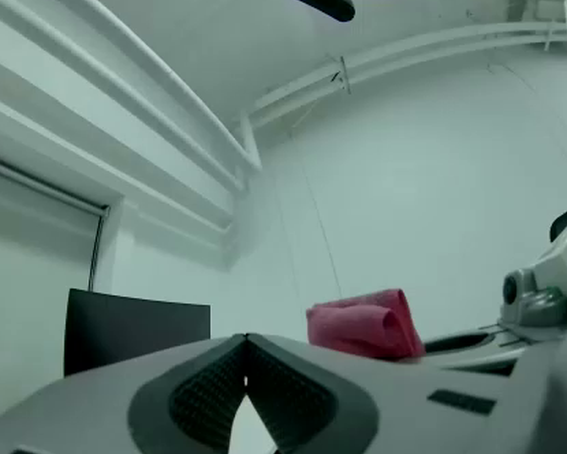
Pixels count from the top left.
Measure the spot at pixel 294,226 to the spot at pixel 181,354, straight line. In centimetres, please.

about 158.0 centimetres

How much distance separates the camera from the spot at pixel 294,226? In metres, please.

about 1.651 metres

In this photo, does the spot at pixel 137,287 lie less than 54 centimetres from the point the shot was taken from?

no

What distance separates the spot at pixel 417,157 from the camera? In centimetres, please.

about 145.5 centimetres

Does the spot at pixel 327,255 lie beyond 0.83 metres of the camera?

yes

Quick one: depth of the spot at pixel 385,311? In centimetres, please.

about 10.5 centimetres

